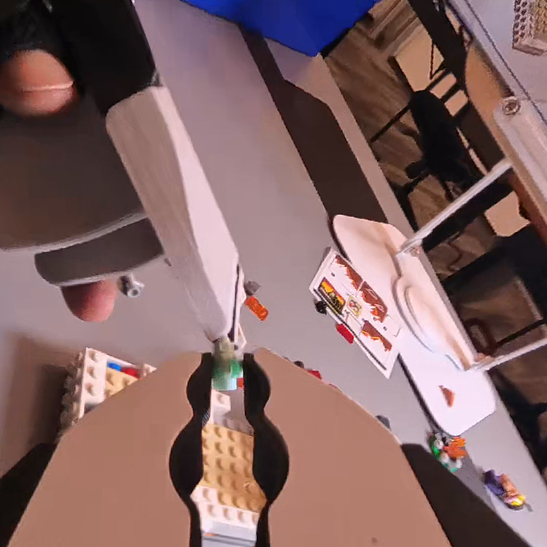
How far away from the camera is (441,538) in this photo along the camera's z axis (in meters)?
0.073

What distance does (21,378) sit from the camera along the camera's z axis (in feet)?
0.665

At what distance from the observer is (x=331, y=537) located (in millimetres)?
72

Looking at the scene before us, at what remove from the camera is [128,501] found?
0.076 metres

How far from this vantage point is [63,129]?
13.3 cm

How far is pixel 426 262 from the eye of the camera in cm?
66.2

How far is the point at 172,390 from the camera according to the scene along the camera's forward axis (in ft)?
0.348

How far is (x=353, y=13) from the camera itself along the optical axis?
0.721 meters

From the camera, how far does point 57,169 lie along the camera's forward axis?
132 millimetres
